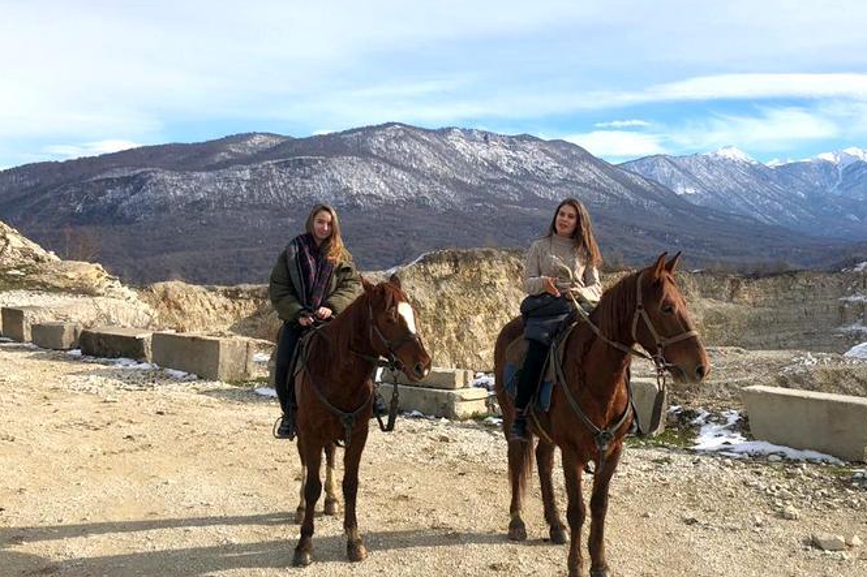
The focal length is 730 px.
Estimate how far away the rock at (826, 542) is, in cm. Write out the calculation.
Endpoints: (809, 541), (847, 544)
True span ~ 32.9 cm
Apparent span = sqrt((847 - 809)**2 + (544 - 541)**2) = 38 px
Distance = focal length * true span / apparent span = 730 * 32.9 / 38 = 632.0 cm
